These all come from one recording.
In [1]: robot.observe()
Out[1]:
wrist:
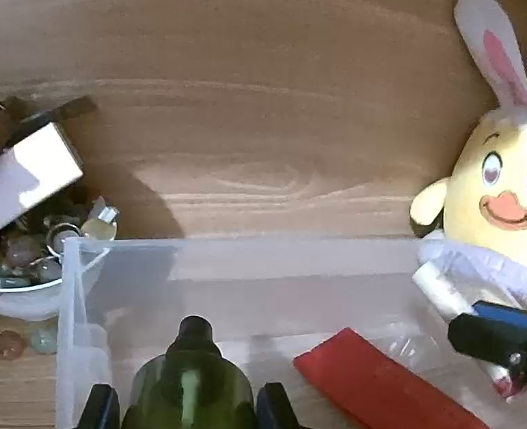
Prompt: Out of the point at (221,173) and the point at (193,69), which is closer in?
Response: the point at (193,69)

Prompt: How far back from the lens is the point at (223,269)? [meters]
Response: 0.22 m

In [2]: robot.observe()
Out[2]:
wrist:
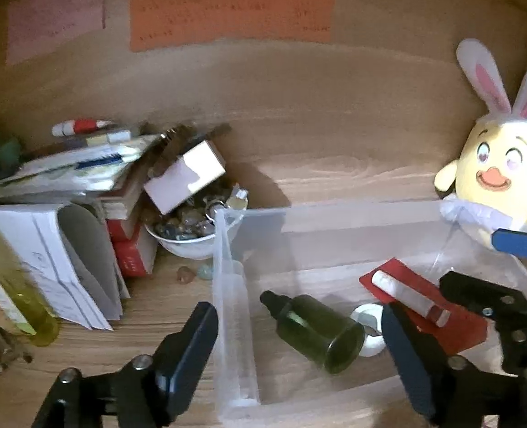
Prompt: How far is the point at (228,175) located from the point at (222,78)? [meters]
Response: 0.11 m

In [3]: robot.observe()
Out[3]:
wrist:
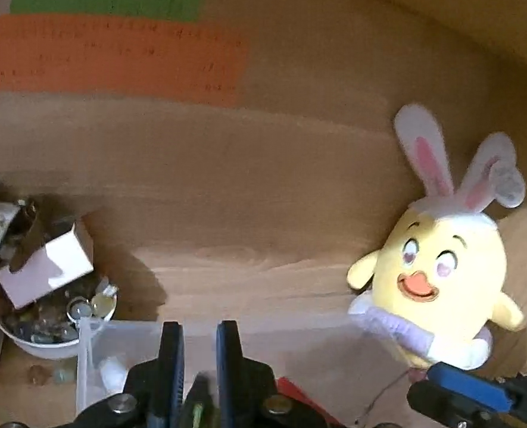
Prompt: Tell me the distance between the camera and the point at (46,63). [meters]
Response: 0.23 m

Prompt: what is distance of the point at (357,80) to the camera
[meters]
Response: 0.33 m

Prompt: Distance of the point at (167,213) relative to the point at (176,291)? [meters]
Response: 0.09 m

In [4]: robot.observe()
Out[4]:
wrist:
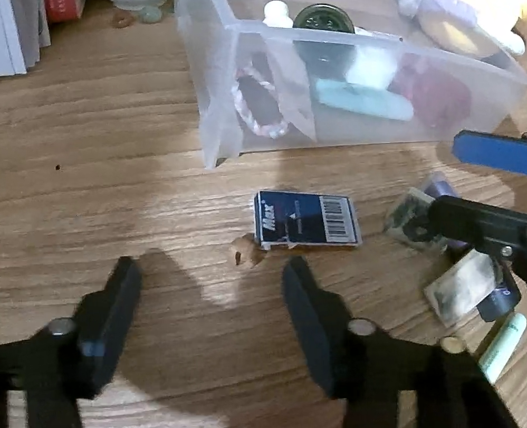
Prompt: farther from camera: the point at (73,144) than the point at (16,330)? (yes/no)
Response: yes

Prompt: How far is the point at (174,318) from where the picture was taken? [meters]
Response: 0.12 m

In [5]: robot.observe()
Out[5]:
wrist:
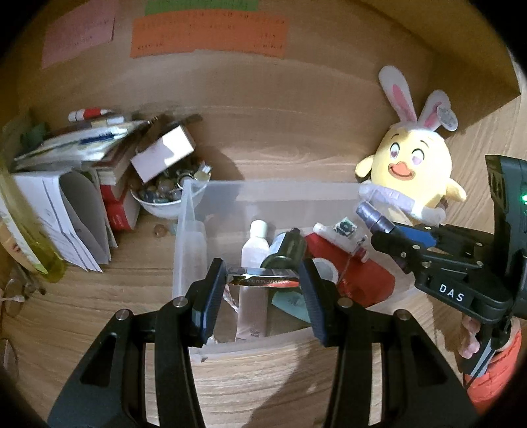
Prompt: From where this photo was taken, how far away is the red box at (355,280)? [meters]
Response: 0.19 m

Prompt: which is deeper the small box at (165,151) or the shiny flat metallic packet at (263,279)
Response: the small box

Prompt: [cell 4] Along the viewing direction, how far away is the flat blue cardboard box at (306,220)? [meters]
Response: 0.15 m

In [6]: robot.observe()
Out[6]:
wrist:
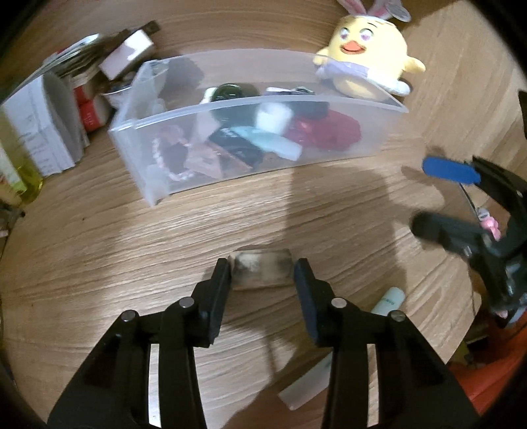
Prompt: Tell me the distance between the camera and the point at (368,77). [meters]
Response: 0.22 m

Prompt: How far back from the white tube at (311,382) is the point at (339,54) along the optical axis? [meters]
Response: 0.16 m

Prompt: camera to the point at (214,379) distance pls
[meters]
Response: 0.09 m

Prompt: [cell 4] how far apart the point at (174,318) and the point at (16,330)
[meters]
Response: 0.07 m

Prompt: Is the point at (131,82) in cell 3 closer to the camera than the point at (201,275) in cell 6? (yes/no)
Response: no

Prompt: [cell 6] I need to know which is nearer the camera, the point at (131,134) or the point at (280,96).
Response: the point at (131,134)

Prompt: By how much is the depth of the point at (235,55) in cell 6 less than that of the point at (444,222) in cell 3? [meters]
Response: 0.14 m

